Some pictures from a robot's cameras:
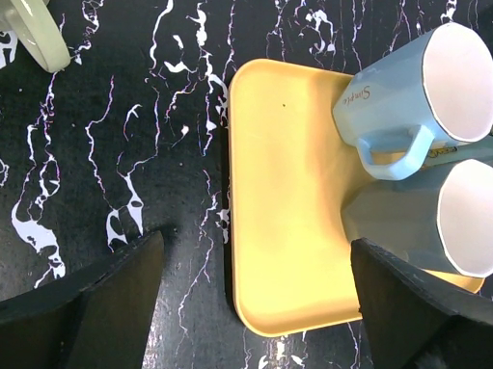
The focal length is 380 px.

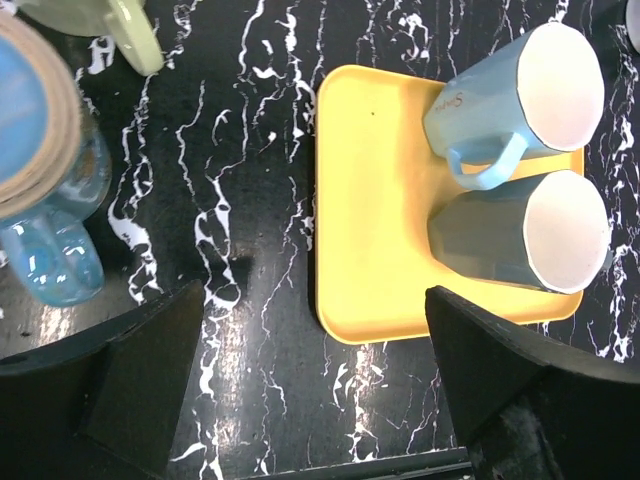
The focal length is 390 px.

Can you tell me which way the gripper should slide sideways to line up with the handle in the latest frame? right
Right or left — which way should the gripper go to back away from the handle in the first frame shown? right
